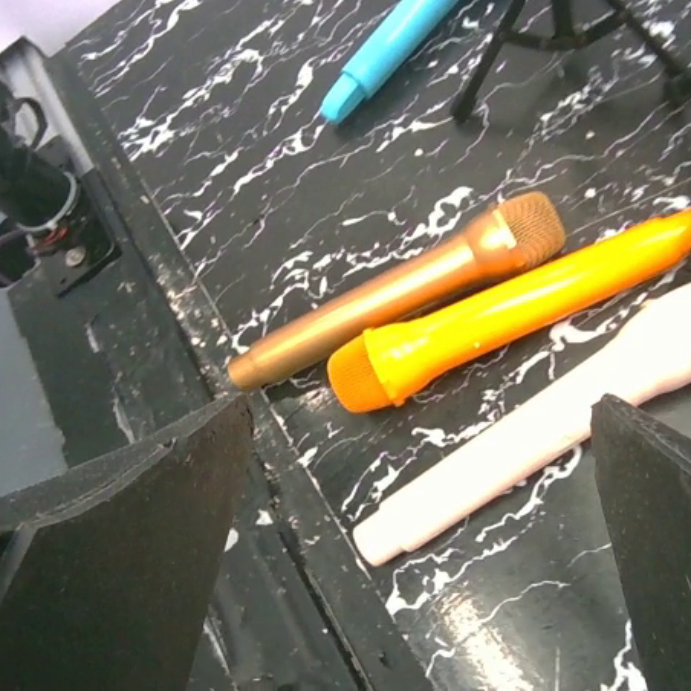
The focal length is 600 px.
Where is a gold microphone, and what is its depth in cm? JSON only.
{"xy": [517, 236], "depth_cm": 35.2}
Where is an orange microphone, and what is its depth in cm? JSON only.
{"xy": [387, 363], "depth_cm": 34.1}
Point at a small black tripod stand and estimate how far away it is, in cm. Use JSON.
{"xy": [567, 32], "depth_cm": 42.1}
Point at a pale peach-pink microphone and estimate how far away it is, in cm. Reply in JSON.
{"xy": [690, 327], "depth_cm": 29.8}
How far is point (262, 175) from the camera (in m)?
0.50
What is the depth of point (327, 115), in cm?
48.1
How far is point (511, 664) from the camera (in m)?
0.30
